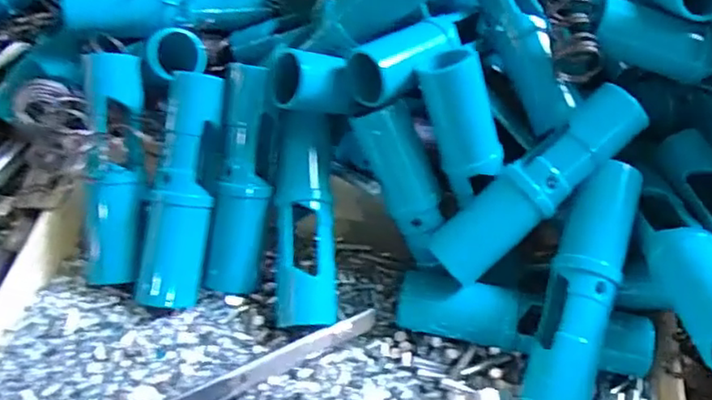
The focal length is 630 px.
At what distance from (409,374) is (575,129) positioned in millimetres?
145

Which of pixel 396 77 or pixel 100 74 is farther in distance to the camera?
pixel 100 74

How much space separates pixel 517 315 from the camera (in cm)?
30.6

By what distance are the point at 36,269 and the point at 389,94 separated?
0.671 feet

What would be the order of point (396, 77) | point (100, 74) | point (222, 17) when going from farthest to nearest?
point (222, 17) > point (100, 74) > point (396, 77)

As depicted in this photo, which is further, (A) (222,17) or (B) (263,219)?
(A) (222,17)

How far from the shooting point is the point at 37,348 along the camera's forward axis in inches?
12.43

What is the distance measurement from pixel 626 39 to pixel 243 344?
0.245 meters

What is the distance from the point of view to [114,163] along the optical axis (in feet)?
1.083

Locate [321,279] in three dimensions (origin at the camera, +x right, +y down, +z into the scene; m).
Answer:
(-0.017, 0.040, 0.323)

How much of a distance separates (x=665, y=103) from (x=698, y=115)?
0.068 feet

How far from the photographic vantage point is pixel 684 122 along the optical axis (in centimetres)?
34.5

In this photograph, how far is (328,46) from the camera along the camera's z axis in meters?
0.335

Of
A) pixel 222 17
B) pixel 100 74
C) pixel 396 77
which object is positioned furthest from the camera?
pixel 222 17

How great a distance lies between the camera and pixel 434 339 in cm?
32.6

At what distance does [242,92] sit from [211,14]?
0.078 meters

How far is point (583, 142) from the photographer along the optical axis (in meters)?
0.296

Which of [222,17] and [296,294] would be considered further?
[222,17]

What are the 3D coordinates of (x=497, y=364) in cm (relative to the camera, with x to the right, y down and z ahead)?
(7.0, 8.1, 31.7)

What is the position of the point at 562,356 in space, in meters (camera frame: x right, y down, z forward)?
(0.090, 0.068, 0.277)

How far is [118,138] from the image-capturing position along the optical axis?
0.337 meters

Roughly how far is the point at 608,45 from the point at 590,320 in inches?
5.33

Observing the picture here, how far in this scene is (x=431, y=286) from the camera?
1.047ft
